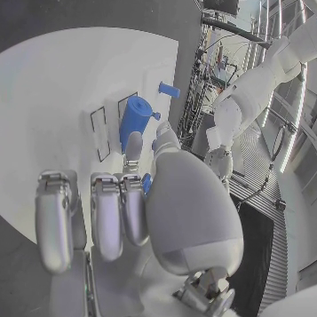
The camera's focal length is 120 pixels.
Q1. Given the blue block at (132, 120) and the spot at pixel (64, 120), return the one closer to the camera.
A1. the spot at pixel (64, 120)

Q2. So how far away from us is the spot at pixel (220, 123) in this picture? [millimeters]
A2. around 294 millimeters

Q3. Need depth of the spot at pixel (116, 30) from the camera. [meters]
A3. around 0.100 meters

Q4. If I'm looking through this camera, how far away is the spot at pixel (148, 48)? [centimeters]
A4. around 16.3 centimeters

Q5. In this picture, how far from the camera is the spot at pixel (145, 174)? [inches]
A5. around 13.9 inches

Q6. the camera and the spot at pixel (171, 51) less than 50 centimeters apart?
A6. yes

